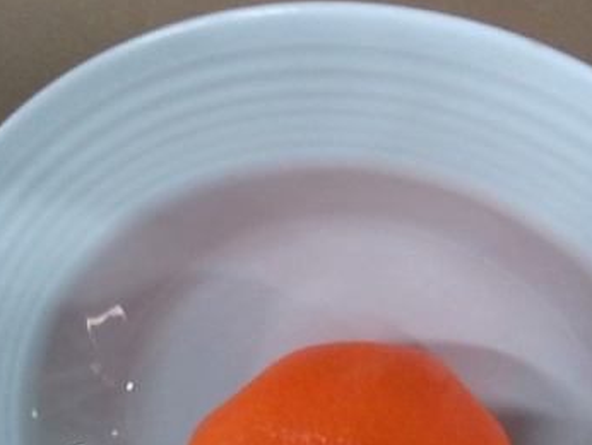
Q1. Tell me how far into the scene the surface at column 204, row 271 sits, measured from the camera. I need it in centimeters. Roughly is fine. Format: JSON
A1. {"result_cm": 17}

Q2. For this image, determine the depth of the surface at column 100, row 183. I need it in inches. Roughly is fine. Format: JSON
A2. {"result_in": 6}

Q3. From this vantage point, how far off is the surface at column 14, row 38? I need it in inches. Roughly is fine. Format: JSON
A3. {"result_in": 7}

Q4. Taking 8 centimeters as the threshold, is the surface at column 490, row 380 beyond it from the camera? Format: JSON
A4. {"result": true}

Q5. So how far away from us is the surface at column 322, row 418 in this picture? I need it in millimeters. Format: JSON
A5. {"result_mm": 127}

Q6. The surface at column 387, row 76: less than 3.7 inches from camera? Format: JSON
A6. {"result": false}

